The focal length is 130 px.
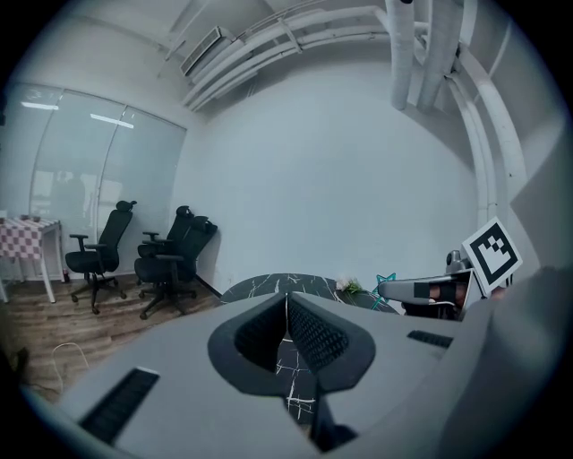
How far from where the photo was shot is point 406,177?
2.181ft

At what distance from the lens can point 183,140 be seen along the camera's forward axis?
1733mm

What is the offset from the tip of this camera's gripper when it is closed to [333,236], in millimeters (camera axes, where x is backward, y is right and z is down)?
(-778, 311, 3)

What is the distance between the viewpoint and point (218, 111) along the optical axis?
5.855ft

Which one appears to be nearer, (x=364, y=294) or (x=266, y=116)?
(x=364, y=294)

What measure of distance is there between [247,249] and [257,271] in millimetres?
226

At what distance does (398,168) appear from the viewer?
0.685 metres

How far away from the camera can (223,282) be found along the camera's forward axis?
1.452m

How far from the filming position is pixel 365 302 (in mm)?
592

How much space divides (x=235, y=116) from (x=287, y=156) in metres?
1.266

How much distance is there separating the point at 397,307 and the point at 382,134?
116.5 cm

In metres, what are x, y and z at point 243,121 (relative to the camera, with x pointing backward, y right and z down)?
(-1.421, -0.546, -1.350)

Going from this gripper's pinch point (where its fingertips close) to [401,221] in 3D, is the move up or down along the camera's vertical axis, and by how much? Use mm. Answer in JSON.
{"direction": "up", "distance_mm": 90}

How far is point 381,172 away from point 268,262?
1.093 meters

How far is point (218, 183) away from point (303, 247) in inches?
52.66

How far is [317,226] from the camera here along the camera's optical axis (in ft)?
3.104

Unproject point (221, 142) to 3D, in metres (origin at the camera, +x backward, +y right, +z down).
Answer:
(-1.603, -0.897, -1.180)

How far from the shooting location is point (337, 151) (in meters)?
0.882

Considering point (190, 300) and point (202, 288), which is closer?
point (190, 300)

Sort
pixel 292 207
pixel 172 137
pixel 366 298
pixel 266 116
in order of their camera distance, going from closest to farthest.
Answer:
pixel 366 298 < pixel 292 207 < pixel 266 116 < pixel 172 137

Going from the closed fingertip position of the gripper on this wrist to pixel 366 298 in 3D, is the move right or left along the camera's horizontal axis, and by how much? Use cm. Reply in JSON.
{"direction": "right", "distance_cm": 42.9}

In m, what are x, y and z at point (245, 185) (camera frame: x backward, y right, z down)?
(-1.307, -0.408, -0.432)

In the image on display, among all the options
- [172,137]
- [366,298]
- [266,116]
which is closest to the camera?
[366,298]

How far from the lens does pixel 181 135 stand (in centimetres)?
167.2

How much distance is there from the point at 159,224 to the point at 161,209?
24.3cm

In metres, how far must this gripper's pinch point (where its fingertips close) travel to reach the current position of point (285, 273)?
0.810
